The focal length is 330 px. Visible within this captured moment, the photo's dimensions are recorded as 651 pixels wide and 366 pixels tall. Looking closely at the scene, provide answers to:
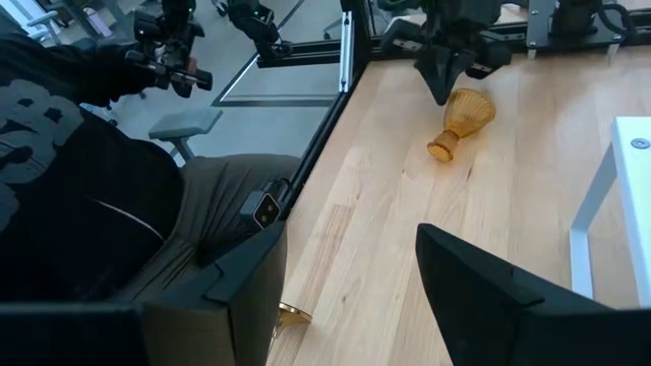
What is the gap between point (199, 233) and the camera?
0.809m

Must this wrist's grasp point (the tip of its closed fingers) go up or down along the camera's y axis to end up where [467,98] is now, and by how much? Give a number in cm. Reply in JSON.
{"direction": "up", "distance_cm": 13.3}

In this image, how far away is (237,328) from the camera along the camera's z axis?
0.202ft

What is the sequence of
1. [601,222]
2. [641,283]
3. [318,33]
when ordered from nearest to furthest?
1. [641,283]
2. [601,222]
3. [318,33]

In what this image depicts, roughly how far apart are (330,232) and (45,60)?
651 millimetres

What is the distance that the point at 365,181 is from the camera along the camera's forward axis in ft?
1.576

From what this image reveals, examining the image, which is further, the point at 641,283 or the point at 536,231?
the point at 536,231

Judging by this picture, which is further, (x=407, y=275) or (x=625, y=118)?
(x=407, y=275)

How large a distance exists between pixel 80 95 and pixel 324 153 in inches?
21.08

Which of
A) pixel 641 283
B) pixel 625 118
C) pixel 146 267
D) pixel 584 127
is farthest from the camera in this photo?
pixel 146 267

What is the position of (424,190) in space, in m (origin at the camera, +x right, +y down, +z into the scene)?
(0.134, 0.013, 0.439)

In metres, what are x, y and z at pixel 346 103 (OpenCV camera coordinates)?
(0.042, -0.149, 0.630)

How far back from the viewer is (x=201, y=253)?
837mm

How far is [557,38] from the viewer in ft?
1.743

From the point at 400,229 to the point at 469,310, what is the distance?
1.126ft

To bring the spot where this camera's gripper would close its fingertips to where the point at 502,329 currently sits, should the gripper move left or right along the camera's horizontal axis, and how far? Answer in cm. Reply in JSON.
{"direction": "right", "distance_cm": 2.4}

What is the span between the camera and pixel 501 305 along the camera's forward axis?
0.064m

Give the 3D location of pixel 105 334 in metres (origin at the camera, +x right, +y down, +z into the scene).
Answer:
(-0.022, 0.016, 0.033)

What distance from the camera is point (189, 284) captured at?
6.4 cm

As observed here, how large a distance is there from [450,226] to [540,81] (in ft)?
0.995

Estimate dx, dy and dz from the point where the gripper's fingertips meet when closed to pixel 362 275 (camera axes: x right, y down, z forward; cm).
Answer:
(3.4, 9.1, 27.6)

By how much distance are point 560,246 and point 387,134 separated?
28.1 centimetres

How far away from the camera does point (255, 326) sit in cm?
7.3

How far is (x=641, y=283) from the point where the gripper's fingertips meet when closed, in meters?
0.180

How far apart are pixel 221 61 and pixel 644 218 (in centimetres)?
327.8

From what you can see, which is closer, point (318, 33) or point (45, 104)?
point (45, 104)

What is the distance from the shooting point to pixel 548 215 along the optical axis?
368 millimetres
